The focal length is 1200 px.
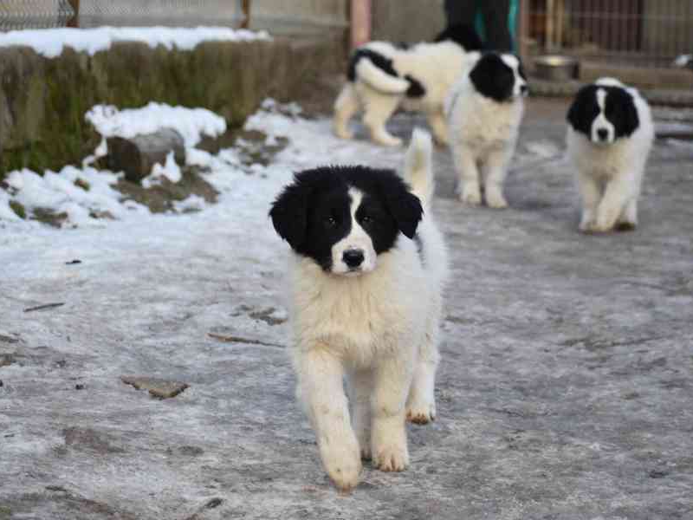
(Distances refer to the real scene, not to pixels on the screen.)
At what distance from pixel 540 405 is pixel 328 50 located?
31.5ft

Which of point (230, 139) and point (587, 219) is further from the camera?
point (230, 139)

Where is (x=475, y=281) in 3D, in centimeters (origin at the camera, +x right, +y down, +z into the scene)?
(62, 10, 581)

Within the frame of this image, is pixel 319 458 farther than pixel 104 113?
No

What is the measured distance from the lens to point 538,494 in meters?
3.08

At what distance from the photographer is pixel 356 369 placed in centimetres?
329

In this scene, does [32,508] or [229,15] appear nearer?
[32,508]

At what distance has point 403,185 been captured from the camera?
10.7 ft

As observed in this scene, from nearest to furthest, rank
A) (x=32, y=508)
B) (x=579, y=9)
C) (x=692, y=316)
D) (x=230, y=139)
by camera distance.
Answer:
(x=32, y=508)
(x=692, y=316)
(x=230, y=139)
(x=579, y=9)

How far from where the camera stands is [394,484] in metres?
3.15

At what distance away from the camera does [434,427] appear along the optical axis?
3.62 meters

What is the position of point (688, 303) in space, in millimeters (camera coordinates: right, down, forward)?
(1501, 192, 5274)

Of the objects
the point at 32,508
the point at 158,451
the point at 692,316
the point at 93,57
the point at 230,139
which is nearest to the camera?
the point at 32,508

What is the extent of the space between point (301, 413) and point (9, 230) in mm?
2387

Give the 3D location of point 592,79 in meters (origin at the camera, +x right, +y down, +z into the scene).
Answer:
(2.68, -1.97, 13.11)

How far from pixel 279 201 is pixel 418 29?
440 inches

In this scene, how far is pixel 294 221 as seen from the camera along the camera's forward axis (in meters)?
3.18

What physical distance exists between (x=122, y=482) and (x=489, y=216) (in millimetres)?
4861

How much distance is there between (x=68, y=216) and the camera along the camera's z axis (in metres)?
5.97

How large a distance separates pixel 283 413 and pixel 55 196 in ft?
9.29

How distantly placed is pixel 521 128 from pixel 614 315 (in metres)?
5.45

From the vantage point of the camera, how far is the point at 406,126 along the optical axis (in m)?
11.2

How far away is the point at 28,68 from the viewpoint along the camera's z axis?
6096 millimetres
